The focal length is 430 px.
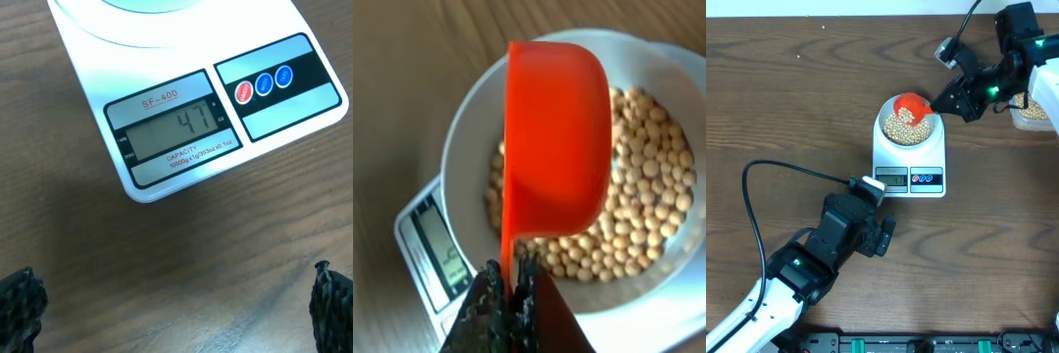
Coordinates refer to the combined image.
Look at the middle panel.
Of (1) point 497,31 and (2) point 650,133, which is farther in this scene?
(1) point 497,31

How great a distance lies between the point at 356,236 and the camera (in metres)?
0.333

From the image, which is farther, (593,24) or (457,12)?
(457,12)

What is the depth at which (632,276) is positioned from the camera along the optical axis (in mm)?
193

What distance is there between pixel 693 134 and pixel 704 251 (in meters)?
0.051

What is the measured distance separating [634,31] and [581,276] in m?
0.154

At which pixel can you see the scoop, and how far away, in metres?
[556,141], 0.095 metres

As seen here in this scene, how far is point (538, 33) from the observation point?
0.294 metres

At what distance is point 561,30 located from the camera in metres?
0.286

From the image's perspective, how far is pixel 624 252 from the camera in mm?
200

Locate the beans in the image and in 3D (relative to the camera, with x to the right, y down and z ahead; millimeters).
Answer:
[649, 191], at (53, 7, 197)

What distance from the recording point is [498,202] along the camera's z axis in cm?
21.9

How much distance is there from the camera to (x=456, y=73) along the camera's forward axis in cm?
31.8

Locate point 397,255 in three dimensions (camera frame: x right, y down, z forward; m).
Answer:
(-0.097, 0.057, 0.312)

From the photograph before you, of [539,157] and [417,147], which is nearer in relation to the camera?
[539,157]

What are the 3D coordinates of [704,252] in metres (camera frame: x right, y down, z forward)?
(0.075, 0.033, 0.193)

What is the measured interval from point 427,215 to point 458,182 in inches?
3.38

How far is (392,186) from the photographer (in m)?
0.325

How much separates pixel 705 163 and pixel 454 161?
0.111 m
